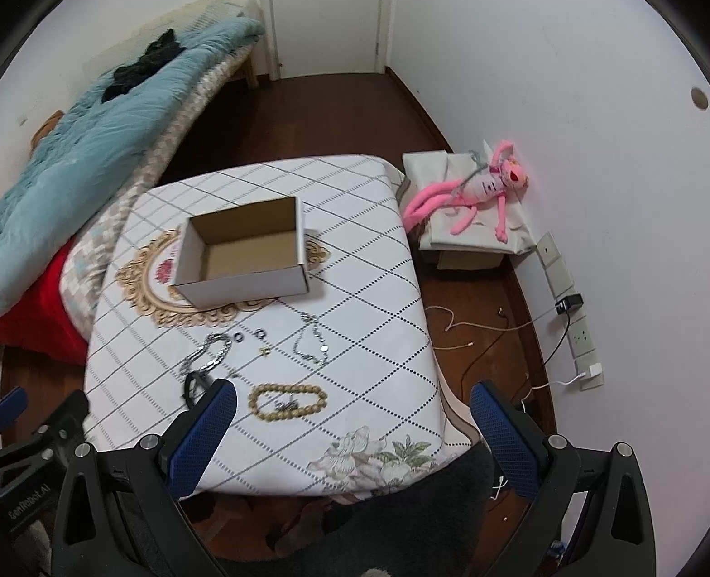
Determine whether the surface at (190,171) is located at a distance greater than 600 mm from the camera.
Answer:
Yes
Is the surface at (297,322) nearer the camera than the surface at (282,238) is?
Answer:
Yes
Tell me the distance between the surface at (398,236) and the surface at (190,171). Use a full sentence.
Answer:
The straight-line distance between the surface at (398,236) and the surface at (190,171) is 1296 mm.
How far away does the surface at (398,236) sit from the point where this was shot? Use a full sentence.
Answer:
The distance from the camera to the surface at (398,236) is 430 mm.
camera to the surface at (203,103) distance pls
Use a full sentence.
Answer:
In this image, the depth of the surface at (203,103) is roughly 830 mm.
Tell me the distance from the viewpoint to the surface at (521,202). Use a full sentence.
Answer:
The surface at (521,202) appears at a camera distance of 737 mm.
